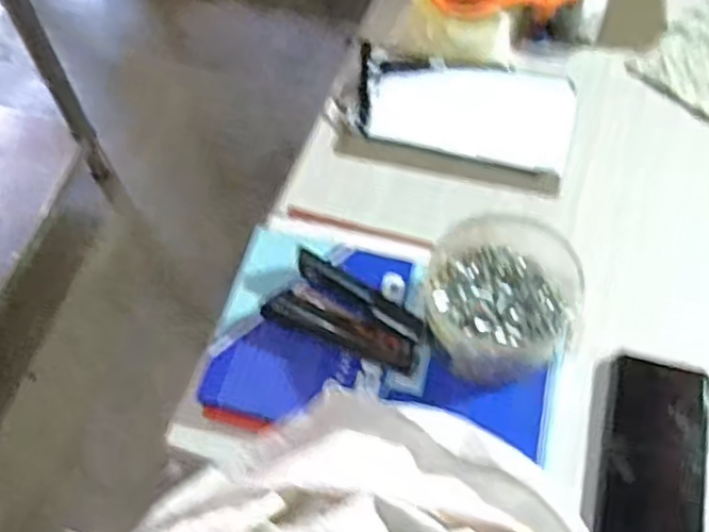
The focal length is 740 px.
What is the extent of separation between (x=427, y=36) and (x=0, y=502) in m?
1.273

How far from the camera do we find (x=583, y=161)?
735 millimetres

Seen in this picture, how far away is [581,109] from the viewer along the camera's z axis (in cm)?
76.4

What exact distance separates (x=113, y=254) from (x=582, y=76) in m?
1.291

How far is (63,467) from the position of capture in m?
1.573

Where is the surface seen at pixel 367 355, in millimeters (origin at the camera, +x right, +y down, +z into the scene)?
(11, 73, 606)

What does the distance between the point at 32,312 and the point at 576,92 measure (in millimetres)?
1317

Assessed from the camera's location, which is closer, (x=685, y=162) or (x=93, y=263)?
(x=685, y=162)

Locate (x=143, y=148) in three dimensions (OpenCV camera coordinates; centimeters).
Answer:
(-55.5, -30.9, 195.3)

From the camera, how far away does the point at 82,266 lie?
1.735 meters

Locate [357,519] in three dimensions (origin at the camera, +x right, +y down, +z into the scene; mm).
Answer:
(1, 143, 418)

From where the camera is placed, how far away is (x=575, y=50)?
2.734 ft

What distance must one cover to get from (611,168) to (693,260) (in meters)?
0.119

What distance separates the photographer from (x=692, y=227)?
710mm

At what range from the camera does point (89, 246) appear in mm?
1759

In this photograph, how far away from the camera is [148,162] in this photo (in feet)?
6.368

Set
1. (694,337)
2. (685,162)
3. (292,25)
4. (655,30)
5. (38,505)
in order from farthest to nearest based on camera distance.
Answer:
(292,25)
(38,505)
(655,30)
(685,162)
(694,337)

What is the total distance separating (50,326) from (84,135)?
0.439m

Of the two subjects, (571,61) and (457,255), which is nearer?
(457,255)

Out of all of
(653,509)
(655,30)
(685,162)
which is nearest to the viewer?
(653,509)

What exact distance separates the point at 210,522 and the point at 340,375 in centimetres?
18.0

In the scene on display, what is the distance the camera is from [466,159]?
74.5 centimetres

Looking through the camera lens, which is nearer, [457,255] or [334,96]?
[457,255]
